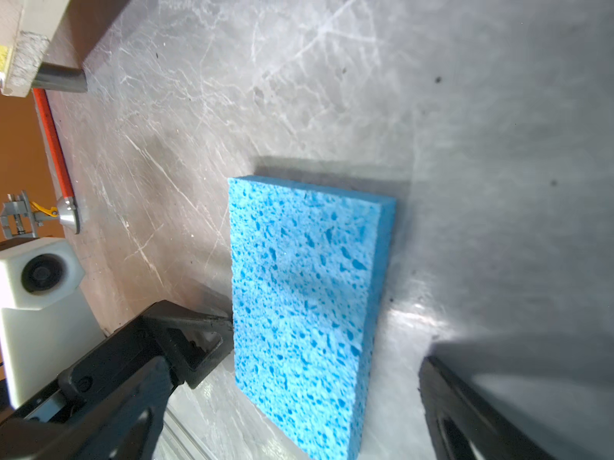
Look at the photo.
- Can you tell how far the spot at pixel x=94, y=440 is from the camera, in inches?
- 2.4 inches
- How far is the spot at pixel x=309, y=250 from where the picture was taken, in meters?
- 0.105 meters
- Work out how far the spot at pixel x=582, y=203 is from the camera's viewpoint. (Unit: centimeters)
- 6.9 centimeters
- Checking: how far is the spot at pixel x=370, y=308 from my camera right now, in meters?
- 0.100 meters
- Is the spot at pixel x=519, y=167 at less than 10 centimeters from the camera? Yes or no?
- yes
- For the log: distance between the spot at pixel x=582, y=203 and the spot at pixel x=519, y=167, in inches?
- 0.6 inches
